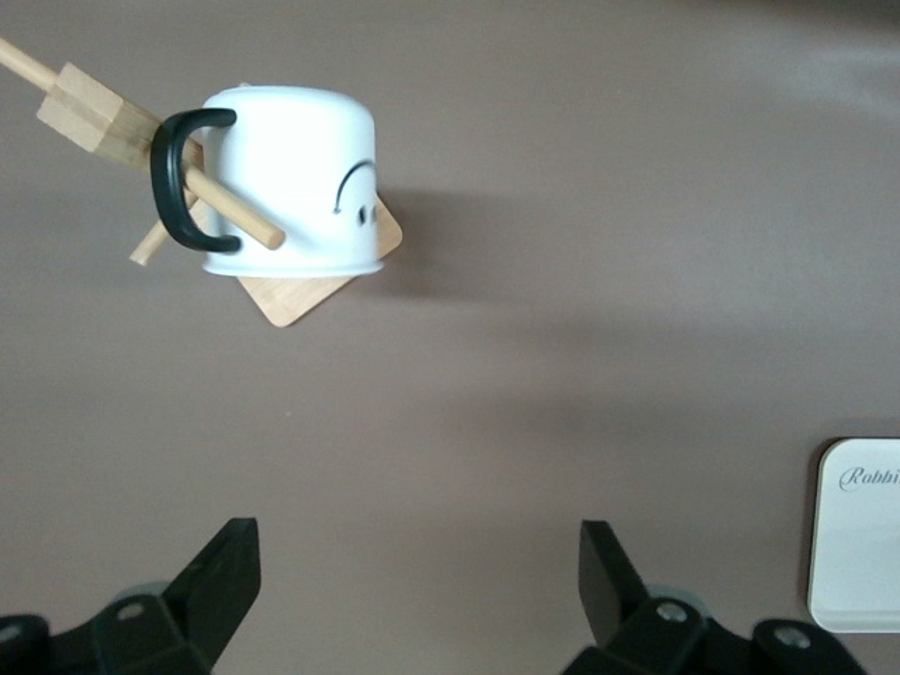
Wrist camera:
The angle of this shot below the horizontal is 85 deg.
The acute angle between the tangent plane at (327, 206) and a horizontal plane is 28 deg.
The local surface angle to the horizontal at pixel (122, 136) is 82 deg.
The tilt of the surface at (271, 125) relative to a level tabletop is 3 deg.
